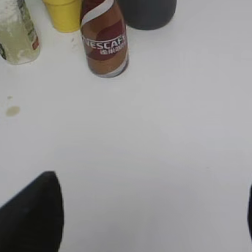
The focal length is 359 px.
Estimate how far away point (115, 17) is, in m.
0.418
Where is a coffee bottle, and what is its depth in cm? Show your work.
Location: (102, 30)
Edge pixels: (81, 21), (121, 14)
Apparent size = √((121 - 81)² + (21 - 14)²) = 41 px
True size ≈ 4.8 cm
Depth = focal length × true size / apparent size = 359 × 4.8 / 41 = 42.0 cm
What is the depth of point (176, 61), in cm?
49.4
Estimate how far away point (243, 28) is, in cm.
53.4
